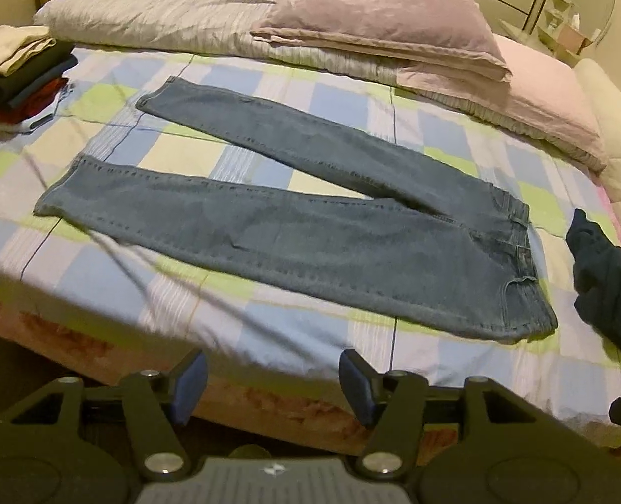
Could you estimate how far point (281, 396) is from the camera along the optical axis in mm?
517

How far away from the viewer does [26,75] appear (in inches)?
23.58

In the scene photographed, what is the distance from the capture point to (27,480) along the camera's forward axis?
0.046 m

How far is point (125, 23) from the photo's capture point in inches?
34.64

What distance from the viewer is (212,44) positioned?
939mm

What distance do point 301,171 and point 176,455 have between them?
2.268 ft

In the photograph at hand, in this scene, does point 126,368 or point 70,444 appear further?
point 126,368

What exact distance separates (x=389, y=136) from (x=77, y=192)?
0.675 metres

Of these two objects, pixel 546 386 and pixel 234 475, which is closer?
pixel 234 475

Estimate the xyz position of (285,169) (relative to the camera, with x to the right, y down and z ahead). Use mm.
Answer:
(-45, -158, 723)

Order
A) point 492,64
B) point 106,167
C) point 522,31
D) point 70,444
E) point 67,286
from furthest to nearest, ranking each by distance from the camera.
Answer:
1. point 522,31
2. point 492,64
3. point 106,167
4. point 67,286
5. point 70,444

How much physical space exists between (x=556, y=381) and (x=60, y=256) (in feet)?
2.681

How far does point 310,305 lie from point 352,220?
6.99 inches

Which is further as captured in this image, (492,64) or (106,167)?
(492,64)

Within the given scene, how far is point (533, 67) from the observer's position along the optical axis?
99.2 centimetres

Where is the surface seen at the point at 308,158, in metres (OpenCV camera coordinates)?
(-0.003, -0.183, 0.741)

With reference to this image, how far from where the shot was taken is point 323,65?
3.249ft

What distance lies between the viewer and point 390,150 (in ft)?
2.684

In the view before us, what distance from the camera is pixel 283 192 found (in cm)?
65.3

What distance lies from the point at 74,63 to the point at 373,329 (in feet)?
2.976

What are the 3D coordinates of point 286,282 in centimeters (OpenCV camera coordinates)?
(-3.3, 4.2, 53.8)

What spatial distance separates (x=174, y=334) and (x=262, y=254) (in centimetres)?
17.3

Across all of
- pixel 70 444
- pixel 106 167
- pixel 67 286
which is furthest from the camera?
pixel 106 167
